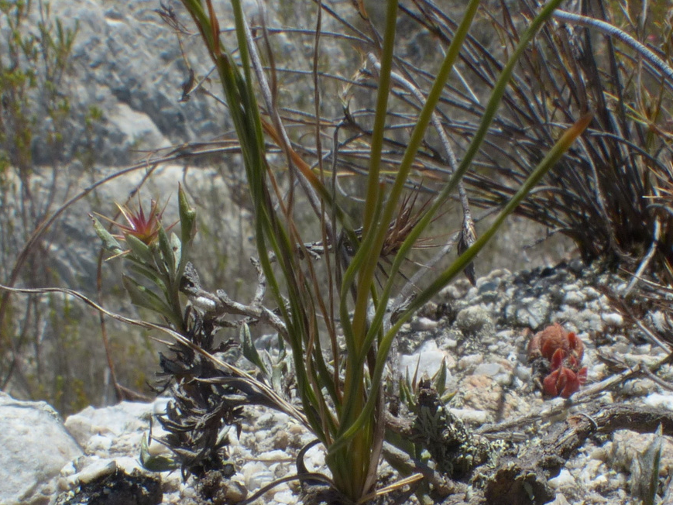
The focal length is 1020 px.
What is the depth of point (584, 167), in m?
0.48
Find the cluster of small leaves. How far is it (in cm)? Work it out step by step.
Location: (194, 339)
Edges: (140, 203), (219, 466)
Apparent size = √((219 - 140)² + (466 - 203)²) = 275 px
Actual size ≈ 7.1 cm
Distance = focal length × actual size / apparent size = 1020 × 7.1 / 275 = 26.3 cm
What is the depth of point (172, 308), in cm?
25.9
